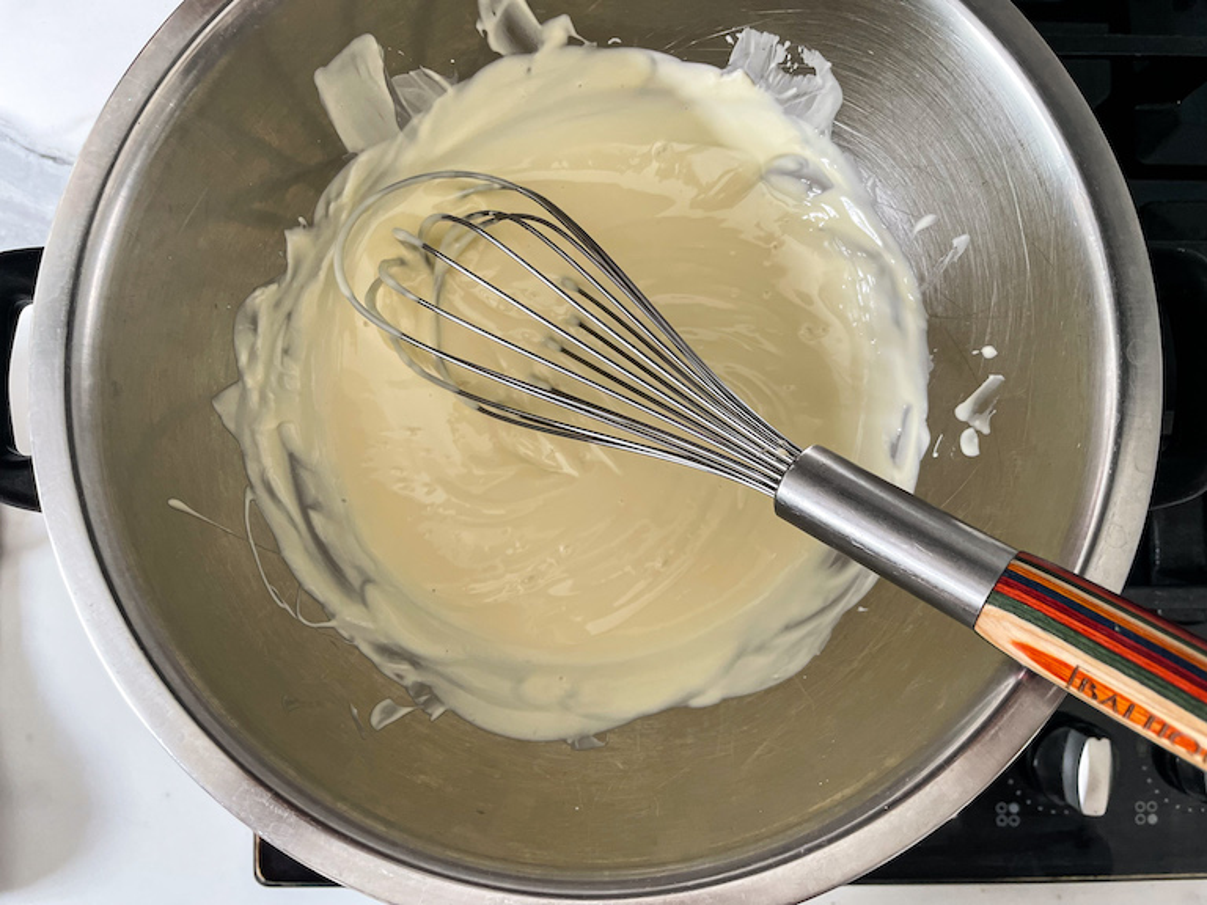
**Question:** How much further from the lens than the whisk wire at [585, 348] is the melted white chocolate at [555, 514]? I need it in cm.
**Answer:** Looks like 5 centimetres.

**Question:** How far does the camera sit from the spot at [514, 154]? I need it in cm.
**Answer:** 35 centimetres, roughly.

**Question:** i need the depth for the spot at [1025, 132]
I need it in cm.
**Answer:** About 30 centimetres.

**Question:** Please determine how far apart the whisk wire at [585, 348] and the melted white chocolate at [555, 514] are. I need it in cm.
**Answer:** I get 7 centimetres.

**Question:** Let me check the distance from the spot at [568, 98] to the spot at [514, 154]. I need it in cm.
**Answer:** I get 2 centimetres.

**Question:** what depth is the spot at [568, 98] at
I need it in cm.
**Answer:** Looks like 35 centimetres.

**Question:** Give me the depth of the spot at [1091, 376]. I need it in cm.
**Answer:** Depth: 29 centimetres.

